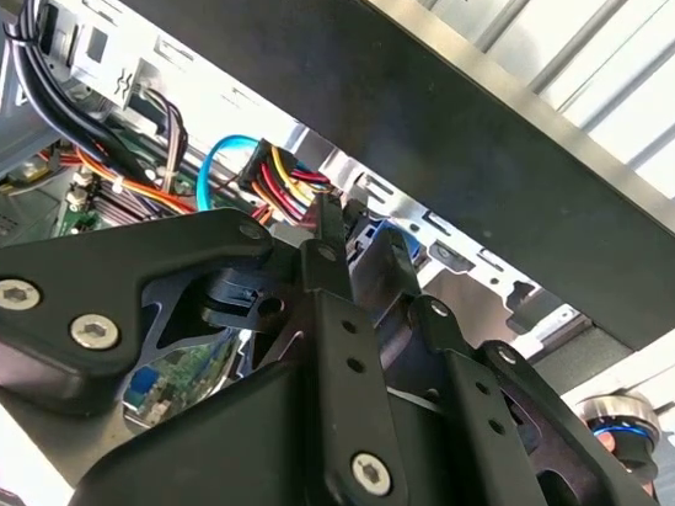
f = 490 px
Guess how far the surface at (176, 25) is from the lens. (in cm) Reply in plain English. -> Seen from the camera, the surface at (176, 25) lies at a depth of 12.7 centimeters.
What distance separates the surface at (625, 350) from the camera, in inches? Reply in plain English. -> The estimated depth of the surface at (625, 350) from the camera is 6.4 inches.
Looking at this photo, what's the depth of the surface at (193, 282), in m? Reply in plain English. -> The z-distance from the camera to the surface at (193, 282) is 0.100 meters.
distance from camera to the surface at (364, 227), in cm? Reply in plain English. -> The estimated depth of the surface at (364, 227) from the camera is 17.7 centimeters.
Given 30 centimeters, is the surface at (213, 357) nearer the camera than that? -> no
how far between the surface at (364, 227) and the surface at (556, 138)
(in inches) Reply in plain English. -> The distance of the surface at (364, 227) from the surface at (556, 138) is about 2.7 inches.
